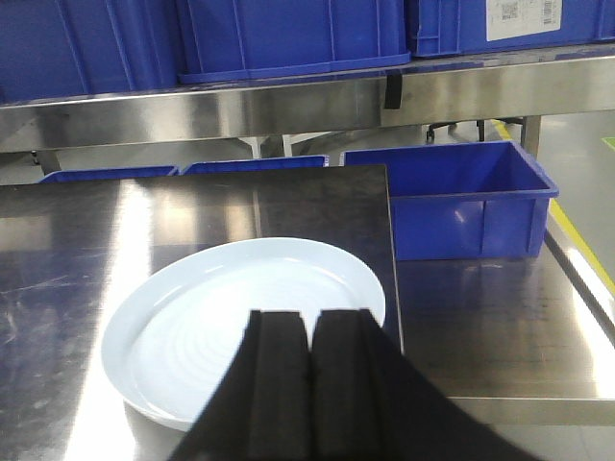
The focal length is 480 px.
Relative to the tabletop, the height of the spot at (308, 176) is 0.0 cm.
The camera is 21.0 cm above the tabletop.
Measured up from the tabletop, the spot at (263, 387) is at 14.5 cm.
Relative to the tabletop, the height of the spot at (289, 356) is 14.3 cm.
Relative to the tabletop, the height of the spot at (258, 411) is 14.6 cm.
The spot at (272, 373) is 14.4 cm above the tabletop.
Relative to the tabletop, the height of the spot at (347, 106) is 7.3 cm.
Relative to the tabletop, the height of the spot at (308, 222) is 0.0 cm.
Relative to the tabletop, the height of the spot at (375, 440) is 14.3 cm.
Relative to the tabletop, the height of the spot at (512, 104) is 6.4 cm.
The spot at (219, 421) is 14.7 cm above the tabletop.
